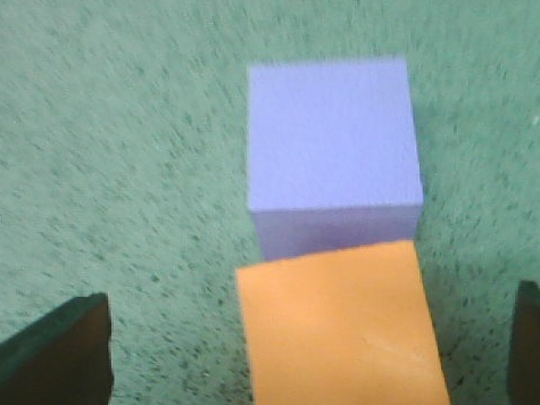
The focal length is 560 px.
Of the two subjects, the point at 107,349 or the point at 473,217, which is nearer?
the point at 107,349

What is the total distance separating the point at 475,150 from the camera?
25.7 cm

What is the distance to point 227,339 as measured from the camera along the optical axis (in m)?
0.233

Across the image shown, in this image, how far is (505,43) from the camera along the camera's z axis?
0.925ft

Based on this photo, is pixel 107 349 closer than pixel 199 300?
Yes

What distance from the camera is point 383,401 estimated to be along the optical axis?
161 millimetres

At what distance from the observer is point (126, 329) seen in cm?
24.0

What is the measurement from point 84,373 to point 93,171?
0.192 meters

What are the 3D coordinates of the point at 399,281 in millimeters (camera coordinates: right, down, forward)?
(41, 25, 176)

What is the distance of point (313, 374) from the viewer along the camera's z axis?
0.547 feet

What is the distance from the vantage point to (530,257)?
0.233 metres

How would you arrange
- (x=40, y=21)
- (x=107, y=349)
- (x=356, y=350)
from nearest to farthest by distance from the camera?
1. (x=107, y=349)
2. (x=356, y=350)
3. (x=40, y=21)

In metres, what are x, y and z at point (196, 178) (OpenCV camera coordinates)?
(-0.035, -0.012, 0.268)

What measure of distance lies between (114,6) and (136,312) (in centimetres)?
17.8

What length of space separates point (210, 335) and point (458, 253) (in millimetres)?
111

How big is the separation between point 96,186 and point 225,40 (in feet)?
0.340

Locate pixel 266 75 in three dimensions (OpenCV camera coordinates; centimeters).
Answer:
(-0.1, -4.9, 21.4)

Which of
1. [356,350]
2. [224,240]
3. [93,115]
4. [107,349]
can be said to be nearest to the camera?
[107,349]

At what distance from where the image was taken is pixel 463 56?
0.281 meters

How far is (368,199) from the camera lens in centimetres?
18.9

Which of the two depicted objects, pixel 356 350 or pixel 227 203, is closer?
pixel 356 350

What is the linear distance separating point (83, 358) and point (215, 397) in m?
0.137

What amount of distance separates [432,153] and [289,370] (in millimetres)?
136
